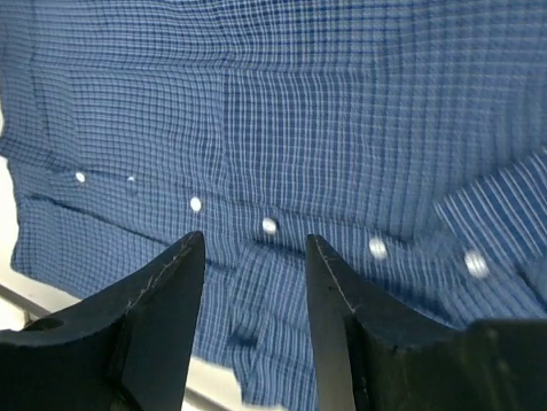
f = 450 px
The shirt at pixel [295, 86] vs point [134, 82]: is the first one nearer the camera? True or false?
True
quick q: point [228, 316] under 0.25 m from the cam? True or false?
False
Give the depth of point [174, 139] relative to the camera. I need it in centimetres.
41.7 cm
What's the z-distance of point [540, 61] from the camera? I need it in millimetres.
245 mm
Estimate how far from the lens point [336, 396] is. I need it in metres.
0.084 m
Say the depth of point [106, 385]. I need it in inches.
2.6 in
